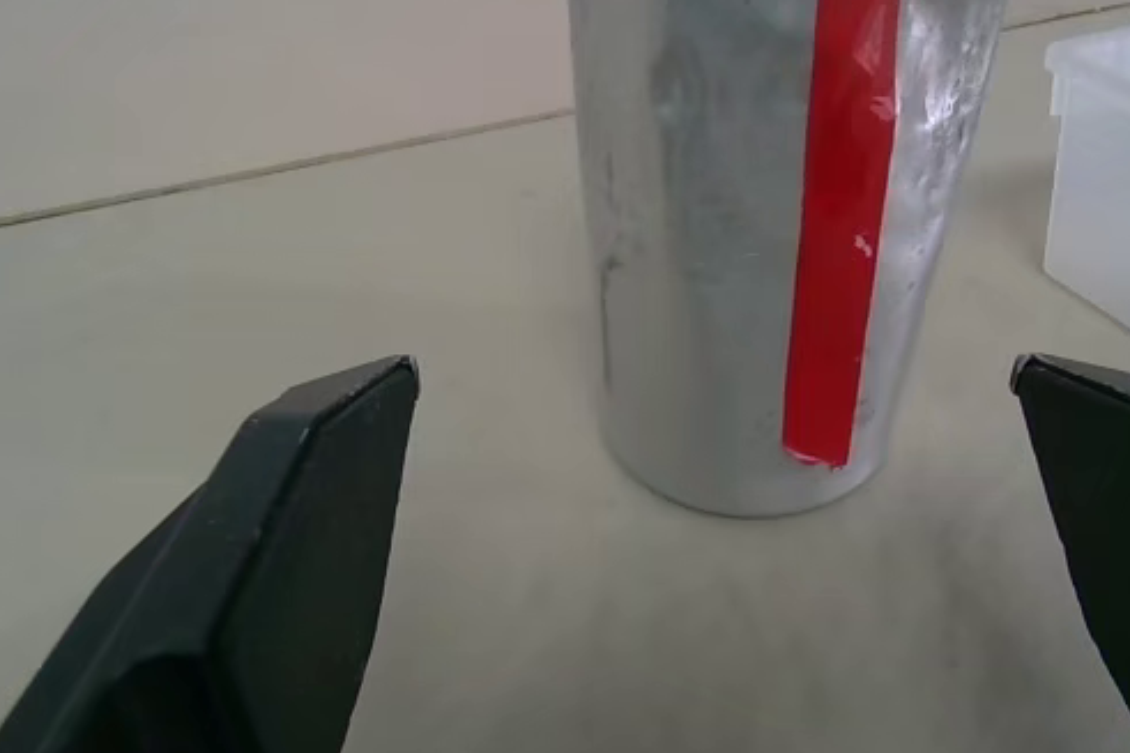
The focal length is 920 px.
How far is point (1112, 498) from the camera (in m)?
0.085
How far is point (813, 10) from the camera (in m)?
0.097
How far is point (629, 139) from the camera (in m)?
0.113
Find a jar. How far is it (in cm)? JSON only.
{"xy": [781, 176], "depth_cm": 10.8}
